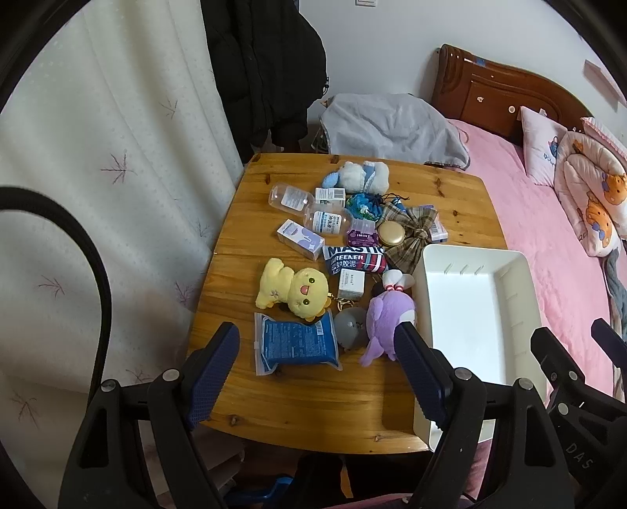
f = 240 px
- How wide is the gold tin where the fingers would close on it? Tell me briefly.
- About 52 millimetres, judging by the image.
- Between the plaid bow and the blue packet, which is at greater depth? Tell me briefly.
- Looks like the plaid bow.
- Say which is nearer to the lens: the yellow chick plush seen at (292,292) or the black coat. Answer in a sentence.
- The yellow chick plush is nearer the lens.
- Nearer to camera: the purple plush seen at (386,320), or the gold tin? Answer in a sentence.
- That's the purple plush.
